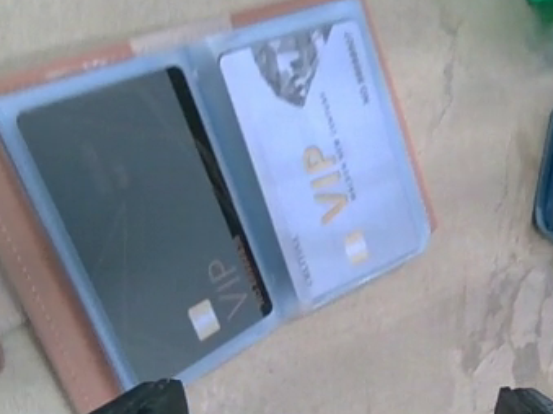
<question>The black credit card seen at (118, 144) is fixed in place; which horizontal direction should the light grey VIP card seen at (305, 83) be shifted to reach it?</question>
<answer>Left</answer>
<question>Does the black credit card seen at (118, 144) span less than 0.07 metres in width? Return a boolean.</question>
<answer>True</answer>
